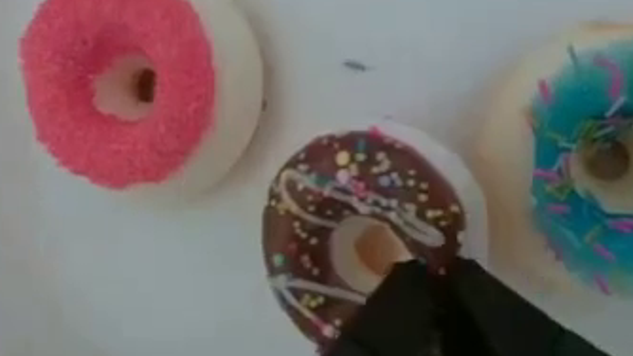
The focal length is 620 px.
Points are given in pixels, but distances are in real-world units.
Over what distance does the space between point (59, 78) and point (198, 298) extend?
0.175 ft

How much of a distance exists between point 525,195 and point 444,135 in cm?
2.3

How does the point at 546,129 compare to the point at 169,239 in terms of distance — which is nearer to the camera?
the point at 546,129

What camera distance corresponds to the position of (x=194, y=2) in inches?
4.72

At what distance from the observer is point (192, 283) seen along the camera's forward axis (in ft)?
0.450

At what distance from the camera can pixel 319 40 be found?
0.132 metres

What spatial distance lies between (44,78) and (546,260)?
0.104 meters

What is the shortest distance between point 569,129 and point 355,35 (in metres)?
0.049

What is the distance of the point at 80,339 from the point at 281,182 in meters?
0.061

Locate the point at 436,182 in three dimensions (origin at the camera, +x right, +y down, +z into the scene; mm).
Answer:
(20, 1, 103)

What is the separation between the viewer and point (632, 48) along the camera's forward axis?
0.343 feet

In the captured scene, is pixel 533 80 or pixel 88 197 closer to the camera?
pixel 533 80

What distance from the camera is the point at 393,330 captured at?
0.075m

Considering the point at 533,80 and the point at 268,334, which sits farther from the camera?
the point at 268,334

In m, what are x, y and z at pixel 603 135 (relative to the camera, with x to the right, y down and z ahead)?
(0.053, -0.008, 0.108)

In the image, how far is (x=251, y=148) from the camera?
0.133 m

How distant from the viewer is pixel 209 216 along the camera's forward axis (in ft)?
0.446

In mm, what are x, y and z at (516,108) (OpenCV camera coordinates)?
(37, -13, 112)

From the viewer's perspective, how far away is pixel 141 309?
0.139 metres

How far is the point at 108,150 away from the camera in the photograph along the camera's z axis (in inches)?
4.95
